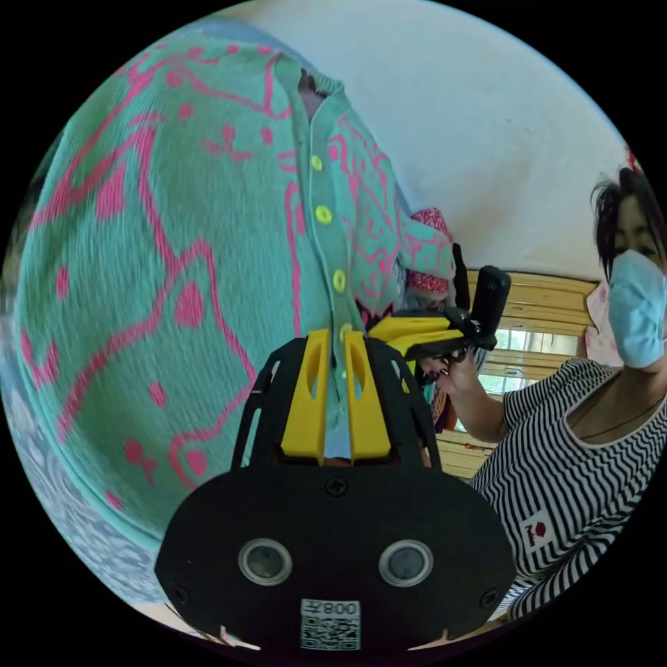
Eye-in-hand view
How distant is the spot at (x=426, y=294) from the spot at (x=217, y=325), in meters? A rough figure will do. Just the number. 0.78
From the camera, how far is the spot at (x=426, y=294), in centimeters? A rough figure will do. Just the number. 74
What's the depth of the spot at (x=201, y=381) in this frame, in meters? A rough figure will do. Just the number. 0.15
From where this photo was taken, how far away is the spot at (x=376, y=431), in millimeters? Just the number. 69
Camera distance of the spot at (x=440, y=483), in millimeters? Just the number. 46
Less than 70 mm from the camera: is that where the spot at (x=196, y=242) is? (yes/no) No.
